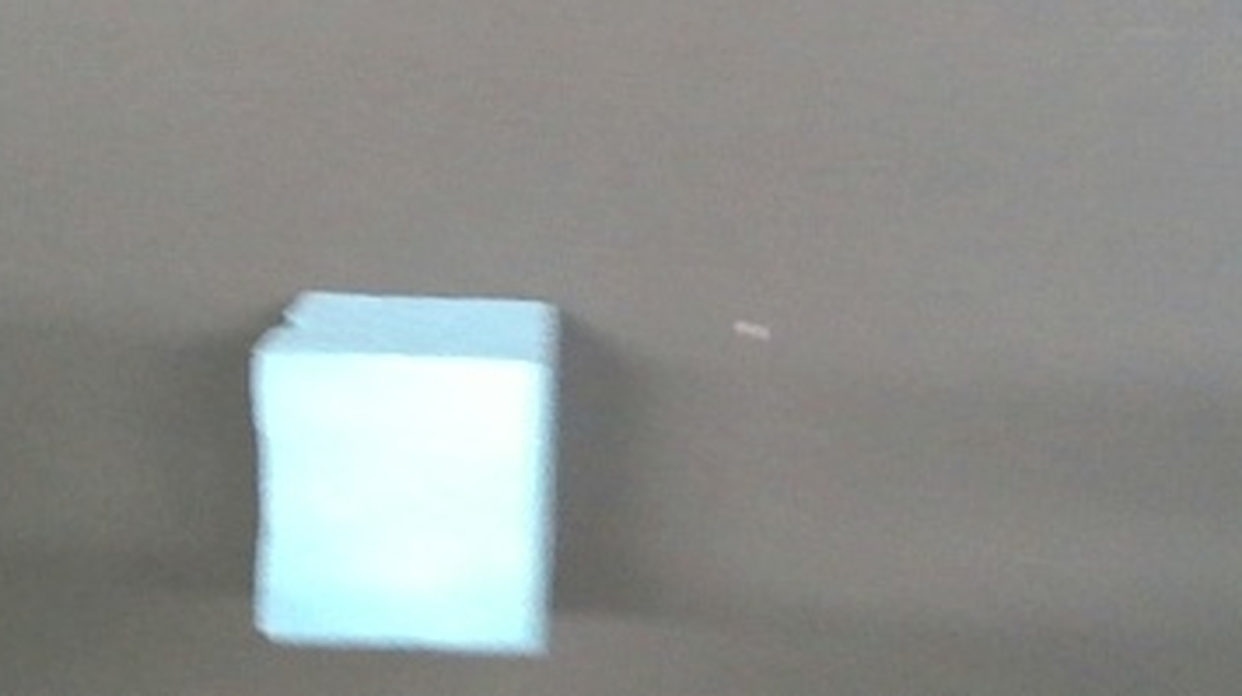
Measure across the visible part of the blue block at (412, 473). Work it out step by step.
Actual size ≈ 5.8 cm
Opposite edges: (264, 473), (551, 473)
Size in the image = 551 - 264 = 287 px
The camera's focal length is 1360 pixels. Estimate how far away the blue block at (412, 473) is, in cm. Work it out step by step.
Depth = focal length × actual size / size in the image = 1360 × 5.8 / 287 = 27.5 cm
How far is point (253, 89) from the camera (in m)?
0.315
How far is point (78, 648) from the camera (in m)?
0.344
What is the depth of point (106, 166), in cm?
31.9
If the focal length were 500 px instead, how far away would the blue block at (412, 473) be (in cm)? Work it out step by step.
Depth = focal length × actual size / size in the image = 500 × 5.8 / 287 = 10.1 cm
